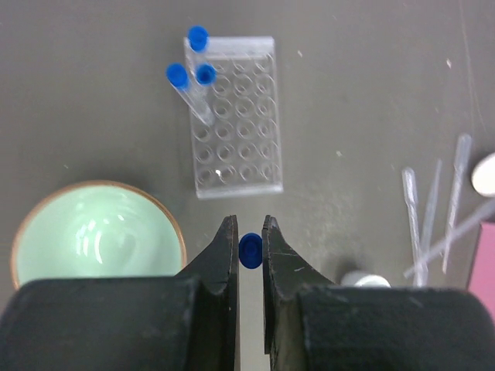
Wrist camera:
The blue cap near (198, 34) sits 20 centimetres from the camera.
